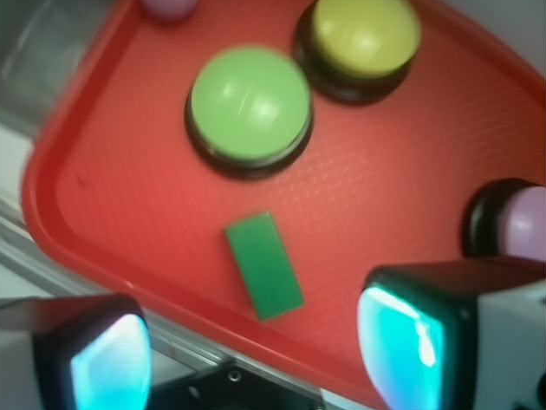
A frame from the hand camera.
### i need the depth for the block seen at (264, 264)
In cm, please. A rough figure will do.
16

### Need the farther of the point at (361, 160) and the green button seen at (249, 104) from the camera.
point at (361, 160)

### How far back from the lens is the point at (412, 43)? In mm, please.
175

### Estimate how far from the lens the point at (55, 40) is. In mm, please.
193

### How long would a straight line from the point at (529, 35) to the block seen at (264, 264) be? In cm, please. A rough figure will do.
30

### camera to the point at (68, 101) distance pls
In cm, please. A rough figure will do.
18

